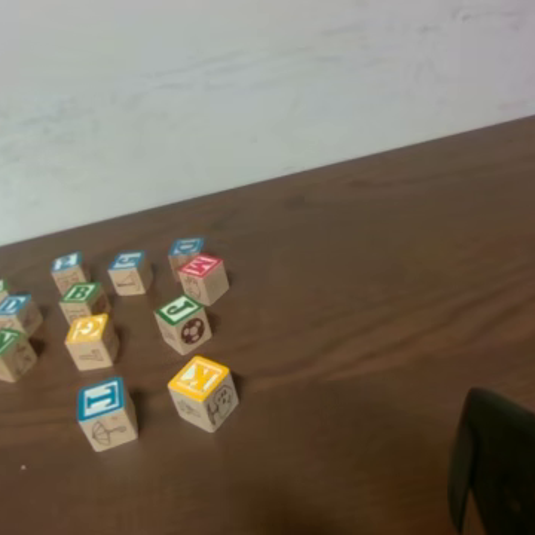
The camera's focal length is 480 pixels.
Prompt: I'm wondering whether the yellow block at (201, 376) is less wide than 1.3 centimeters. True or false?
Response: false

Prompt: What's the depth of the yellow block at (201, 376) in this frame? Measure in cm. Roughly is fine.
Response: 30 centimeters

